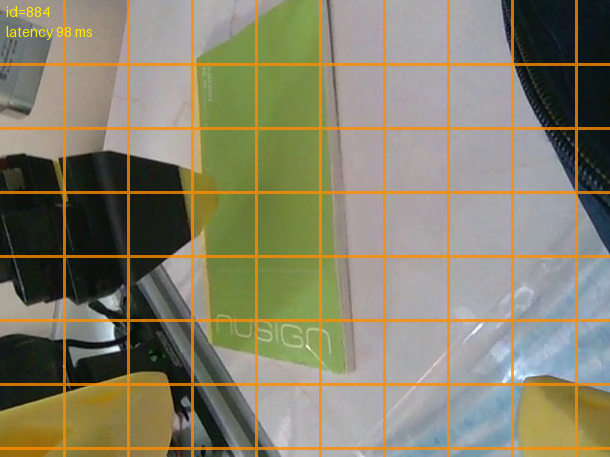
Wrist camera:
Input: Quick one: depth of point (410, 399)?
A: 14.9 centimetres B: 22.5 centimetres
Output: B
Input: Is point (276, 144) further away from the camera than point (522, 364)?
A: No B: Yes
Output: B
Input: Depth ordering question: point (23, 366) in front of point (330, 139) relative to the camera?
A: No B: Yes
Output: A
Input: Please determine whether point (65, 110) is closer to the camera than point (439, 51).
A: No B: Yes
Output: A
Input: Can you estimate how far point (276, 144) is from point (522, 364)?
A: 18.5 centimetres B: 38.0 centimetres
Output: A
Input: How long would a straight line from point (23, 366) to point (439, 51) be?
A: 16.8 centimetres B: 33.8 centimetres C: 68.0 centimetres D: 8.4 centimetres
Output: B
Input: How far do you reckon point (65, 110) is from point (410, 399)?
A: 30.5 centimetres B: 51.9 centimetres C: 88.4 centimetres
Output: B
